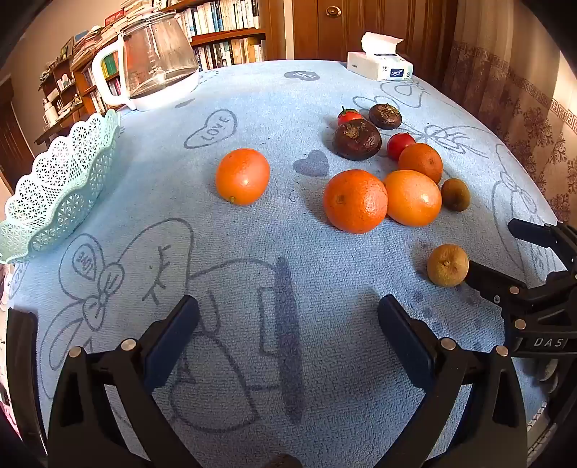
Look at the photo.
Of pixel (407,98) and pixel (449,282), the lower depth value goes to pixel (449,282).
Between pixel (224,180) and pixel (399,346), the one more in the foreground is pixel (399,346).
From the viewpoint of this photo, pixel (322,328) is 10.2 centimetres away.
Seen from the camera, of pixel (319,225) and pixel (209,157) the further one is pixel (209,157).
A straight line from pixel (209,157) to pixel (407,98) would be 32.6 centimetres long.
